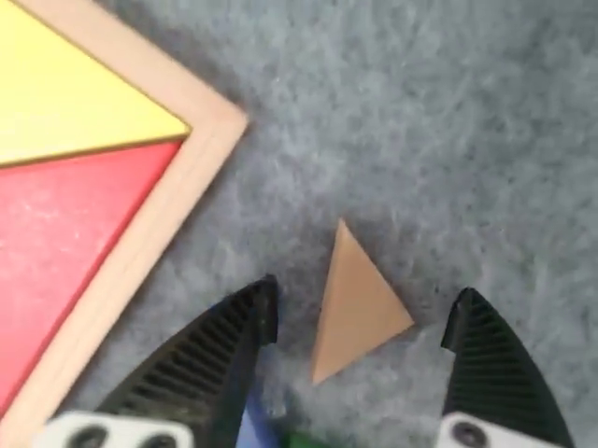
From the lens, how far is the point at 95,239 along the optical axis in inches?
3.94

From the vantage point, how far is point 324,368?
113mm

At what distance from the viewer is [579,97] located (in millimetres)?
108

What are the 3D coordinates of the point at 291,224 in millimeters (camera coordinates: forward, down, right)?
(112, 1, -1)

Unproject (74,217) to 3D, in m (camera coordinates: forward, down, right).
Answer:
(0.099, 0.000, -0.051)

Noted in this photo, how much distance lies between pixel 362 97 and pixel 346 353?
0.07 m

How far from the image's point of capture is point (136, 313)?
116mm

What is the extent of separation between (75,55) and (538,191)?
0.12 metres

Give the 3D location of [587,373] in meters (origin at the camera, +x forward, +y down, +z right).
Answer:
(0.128, 0.047, 0.089)

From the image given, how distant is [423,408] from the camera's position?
0.13m

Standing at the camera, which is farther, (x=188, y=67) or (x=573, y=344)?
(x=573, y=344)

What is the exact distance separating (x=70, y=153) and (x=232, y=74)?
0.04 meters

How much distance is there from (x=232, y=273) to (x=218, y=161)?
0.107 feet

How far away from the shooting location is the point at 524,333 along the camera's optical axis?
12.4cm

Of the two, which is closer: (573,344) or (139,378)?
(139,378)

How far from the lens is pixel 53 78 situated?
0.300 feet

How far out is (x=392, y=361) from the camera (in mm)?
124

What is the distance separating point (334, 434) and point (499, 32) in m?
0.12

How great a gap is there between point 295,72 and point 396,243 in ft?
0.17

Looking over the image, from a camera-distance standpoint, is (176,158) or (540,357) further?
(540,357)

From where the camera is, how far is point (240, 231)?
0.11 meters
